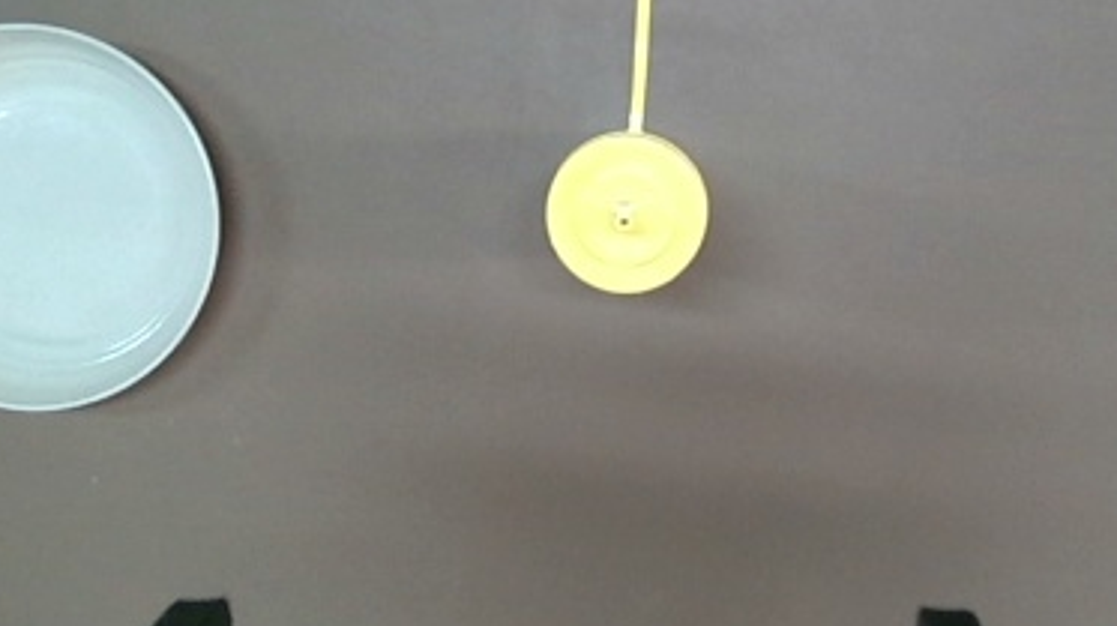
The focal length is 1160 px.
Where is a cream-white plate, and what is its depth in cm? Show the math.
Location: (25, 187)
Edge pixels: (28, 25), (28, 408)
Span in the image = 408 - 25 = 383 px
True span ≈ 19.7 cm
Distance from the camera = focal length * true span / span in the image = 1160 * 19.7 / 383 = 59.7 cm
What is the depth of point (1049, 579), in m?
0.620
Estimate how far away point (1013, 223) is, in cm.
60.7
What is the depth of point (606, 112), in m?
0.604
